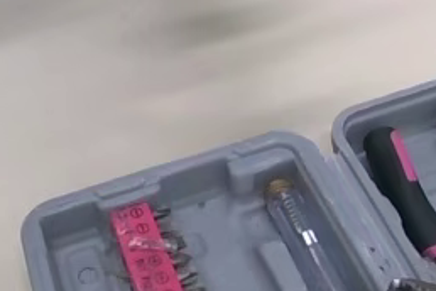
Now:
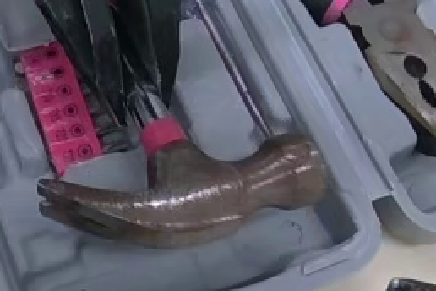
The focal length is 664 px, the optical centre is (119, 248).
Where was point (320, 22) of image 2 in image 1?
out of view
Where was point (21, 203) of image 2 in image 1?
out of view
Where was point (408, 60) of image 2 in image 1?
out of view
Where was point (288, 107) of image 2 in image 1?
out of view
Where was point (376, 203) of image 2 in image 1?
out of view
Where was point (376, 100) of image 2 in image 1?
out of view
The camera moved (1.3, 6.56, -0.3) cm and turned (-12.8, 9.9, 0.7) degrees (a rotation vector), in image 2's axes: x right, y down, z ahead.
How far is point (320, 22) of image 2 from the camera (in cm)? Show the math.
In image 1: out of view, so can't triangulate
Estimated depth ≈ 23.8 cm
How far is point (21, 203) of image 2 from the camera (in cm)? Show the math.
In image 1: out of view, so can't triangulate
Estimated depth ≈ 21.4 cm
